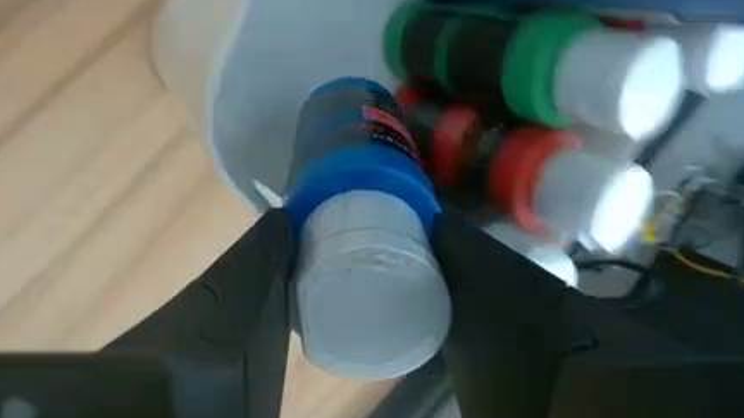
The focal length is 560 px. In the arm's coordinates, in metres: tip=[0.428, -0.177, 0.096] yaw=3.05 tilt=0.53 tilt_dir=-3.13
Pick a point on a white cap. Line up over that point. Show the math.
White cap: at (371, 296)
Spot straight below the gripper: (197, 141)
Error right in the picture ≈ -0.015 m (measured in the arm's xy plane; from this camera angle, the point appears right of the landing spot)
Error up in the picture ≈ 0.007 m (measured in the arm's xy plane; from this camera angle, the point appears below the landing spot)
Picture right, in the arm's axes = (cos(yaw), sin(yaw)) = (cos(3.05), sin(3.05)) = (-0.996, 0.091)
Picture up, in the arm's axes = (-sin(yaw), cos(yaw)) = (-0.091, -0.996)
Move = error right · picture right + error up · picture up = -0.015 · (-0.996, 0.091) + 0.007 · (-0.091, -0.996) = (0.014, -0.008) m
Goal = tip + move = (0.428, -0.177) + (0.014, -0.008) = (0.442, -0.185) m
Length of the move = √(0.014² + (-0.008)²) = 0.016 m
Already lined up (within 0.02 m)? 0.016 < 0.02, so yes
